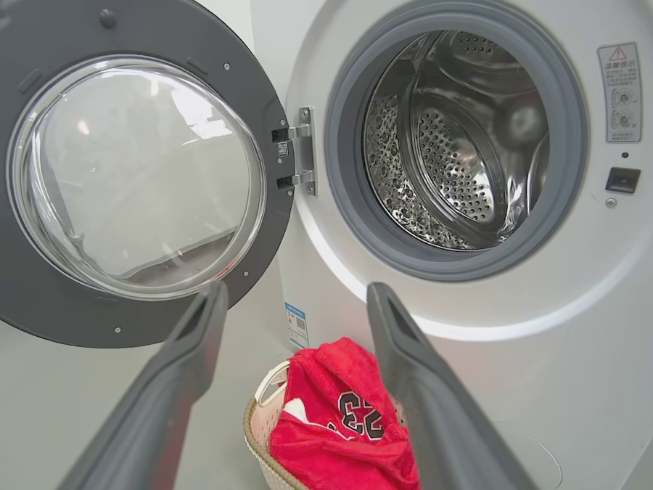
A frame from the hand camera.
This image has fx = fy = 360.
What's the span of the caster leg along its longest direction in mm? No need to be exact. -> No caster leg in view, so I can't say.
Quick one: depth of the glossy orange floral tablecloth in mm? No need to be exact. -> This photo doesn't show any glossy orange floral tablecloth.
